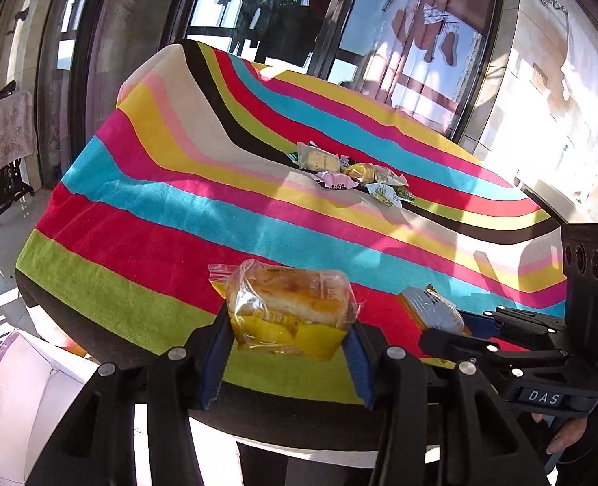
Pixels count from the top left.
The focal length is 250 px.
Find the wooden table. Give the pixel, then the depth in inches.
There isn't a wooden table in this view.
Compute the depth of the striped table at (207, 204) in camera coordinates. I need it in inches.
I'd estimate 9.6 inches.
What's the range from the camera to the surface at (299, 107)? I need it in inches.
Depth: 19.4 inches.
